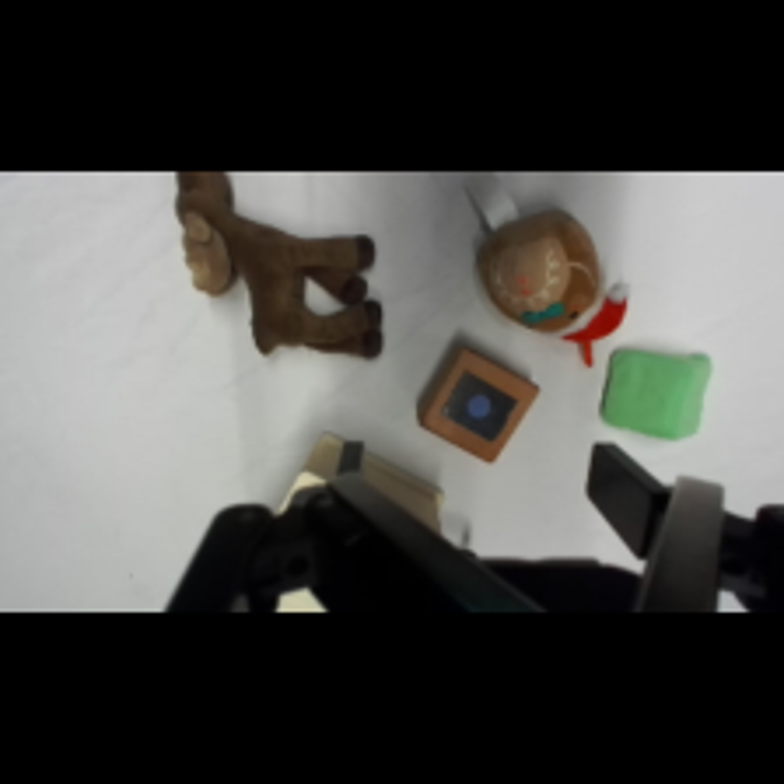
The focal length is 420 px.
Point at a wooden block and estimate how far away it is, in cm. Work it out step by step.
Position in the image: (474, 404)
Edges: (435, 382), (514, 426)
Apparent size = √((514 − 435)² + (426 − 382)²) = 90 px
Real size ≈ 9.1 cm
Distance from the camera = focal length × real size / apparent size = 420 × 9.1 / 90 = 42.5 cm
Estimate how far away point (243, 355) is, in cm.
44.7
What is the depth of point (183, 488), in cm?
48.3
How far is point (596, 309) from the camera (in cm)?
37.3
